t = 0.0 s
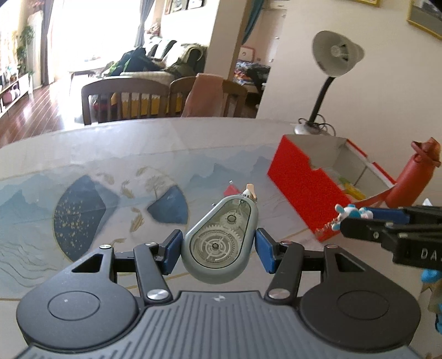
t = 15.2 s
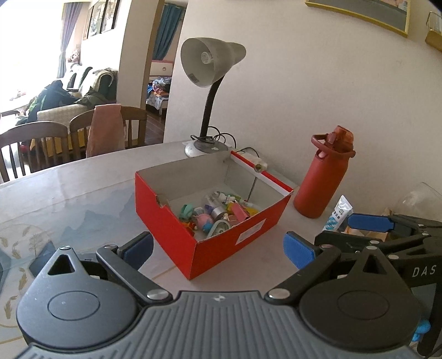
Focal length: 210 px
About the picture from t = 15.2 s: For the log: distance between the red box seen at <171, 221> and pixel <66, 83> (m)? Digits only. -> 3.641
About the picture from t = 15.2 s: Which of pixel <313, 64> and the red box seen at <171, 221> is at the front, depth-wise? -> red box seen at <171, 221>
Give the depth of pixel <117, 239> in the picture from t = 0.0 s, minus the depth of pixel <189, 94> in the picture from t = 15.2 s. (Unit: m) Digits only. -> -0.764
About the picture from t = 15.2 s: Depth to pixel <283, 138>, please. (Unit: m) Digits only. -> 0.750
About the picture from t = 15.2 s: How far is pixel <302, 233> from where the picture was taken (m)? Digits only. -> 0.487
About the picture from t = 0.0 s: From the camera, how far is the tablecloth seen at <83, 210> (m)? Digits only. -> 0.291
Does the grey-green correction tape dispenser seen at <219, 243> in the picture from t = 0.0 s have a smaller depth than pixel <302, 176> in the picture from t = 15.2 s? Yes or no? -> Yes
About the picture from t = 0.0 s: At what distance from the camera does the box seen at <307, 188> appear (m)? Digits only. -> 0.360
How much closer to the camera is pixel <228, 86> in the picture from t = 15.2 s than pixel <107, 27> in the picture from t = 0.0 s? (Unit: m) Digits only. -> 2.018
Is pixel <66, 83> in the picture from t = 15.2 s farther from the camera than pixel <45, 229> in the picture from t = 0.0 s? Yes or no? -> Yes
